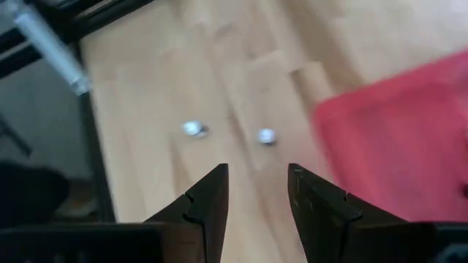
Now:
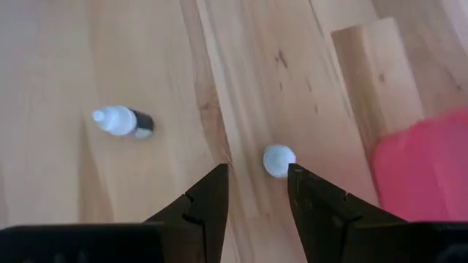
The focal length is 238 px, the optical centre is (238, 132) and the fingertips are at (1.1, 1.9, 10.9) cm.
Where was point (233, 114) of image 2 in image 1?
[243, 119]
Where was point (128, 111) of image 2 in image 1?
[197, 122]
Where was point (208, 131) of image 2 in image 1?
[232, 130]
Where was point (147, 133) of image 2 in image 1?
[205, 133]
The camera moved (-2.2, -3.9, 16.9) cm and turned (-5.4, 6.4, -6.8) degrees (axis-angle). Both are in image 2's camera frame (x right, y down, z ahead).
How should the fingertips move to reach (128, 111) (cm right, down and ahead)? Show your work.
In image 1: (197, 122)
Lens distortion: small
Without the rotation = (197, 122) rotated by (5.4, -6.4, 6.8) degrees = (171, 92)
Parallax in x = 171 − 128 = 43 px
Pixels from centre = 171 − 238 = -67 px
Depth = (focal length × move right − pixels from centre × move ahead) ÷ parallax = (238 × (-2.2) − (-67) × 16.9) ÷ 43 = (-523.6 − (-1132.3)) ÷ 43 = 608.7 ÷ 43 = 14.2 cm
Right of the camera = (x − centre x) × depth ÷ focal length = (128 − 238) × 14.2 ÷ 238 = -6.6 cm
Down from the camera = (y − centre y) × depth ÷ focal length = (111 − 132) × 14.2 ÷ 238 = -1.3 cm
From the fingertips = (right, down, depth) − fingertips = (-6.6, -1.3, 14.2) − (1.1, 1.9, 10.9) = (-7.7, -3.2, 3.3) cm
Would closing now pinch that exact spot? no
